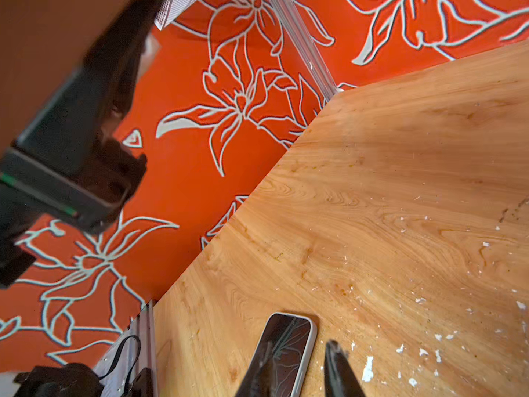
What left-right shift would put the TCP in line with the white-rimmed phone at pixel (x=289, y=335)? -> left 8 mm
Approach-axis distance from fingertips to the white-rimmed phone at pixel (x=289, y=335), please. -> 129 mm
